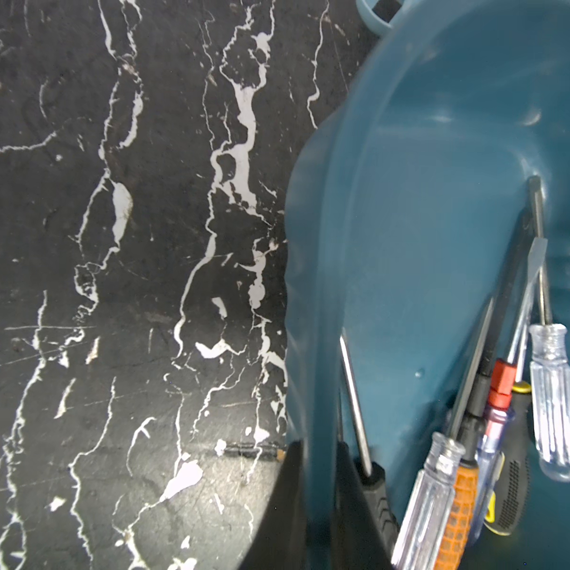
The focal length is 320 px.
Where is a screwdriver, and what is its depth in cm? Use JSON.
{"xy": [505, 366], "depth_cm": 15.8}
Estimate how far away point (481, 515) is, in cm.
16.4
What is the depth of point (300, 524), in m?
0.062
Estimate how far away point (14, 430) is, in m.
0.143
